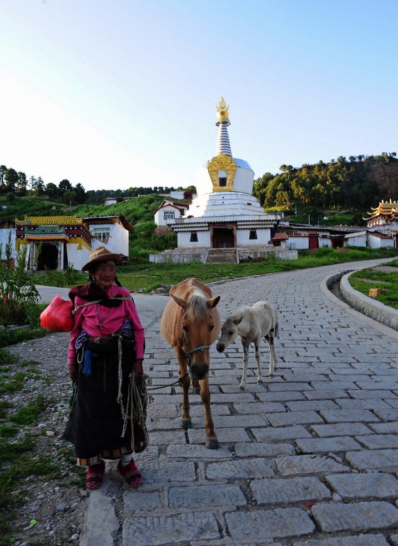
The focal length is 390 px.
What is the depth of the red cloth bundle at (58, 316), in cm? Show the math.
Endpoints: (56, 295), (56, 332)
True size ≈ 31.7 cm
Size in the image = 332 - 295 = 37 px
Depth = focal length · true size / size in the image = 390 · 31.7 / 37 = 334.1 cm
